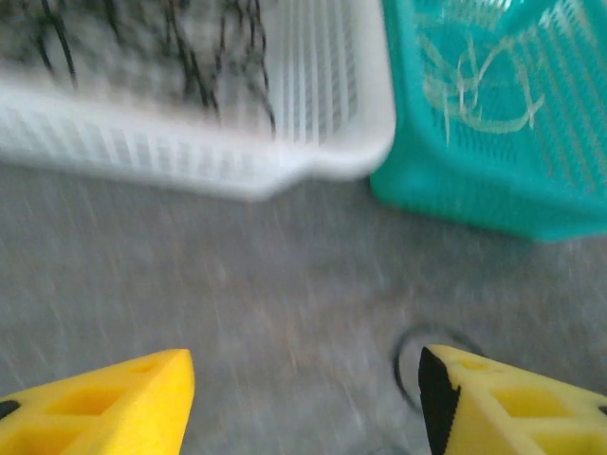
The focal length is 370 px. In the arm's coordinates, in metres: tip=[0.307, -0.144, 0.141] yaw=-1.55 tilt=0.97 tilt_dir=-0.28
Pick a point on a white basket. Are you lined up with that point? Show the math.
White basket: pixel (313, 161)
Going straight down, the gripper lands at: (210, 391)
Gap right in the image ≈ 0.018 m
Gap up in the image ≈ 0.086 m
Image right, in the arm's axes = (cos(yaw), sin(yaw)) = (cos(-1.55), sin(-1.55)) = (0.021, -1.000)
Image up, in the arm's axes = (-sin(yaw), cos(yaw)) = (1.000, 0.021)
Move = gap right · image right + gap up · image up = 0.018 · (0.021, -1.000) + 0.086 · (1.000, 0.021) = (0.086, -0.016) m
Target = tip + move = (0.307, -0.144) + (0.086, -0.016) = (0.393, -0.160) m
Length of the move = √(0.086² + (-0.016)²) = 0.087 m
Lined up (within 0.02 m)? 0.087 ≥ 0.02, so no
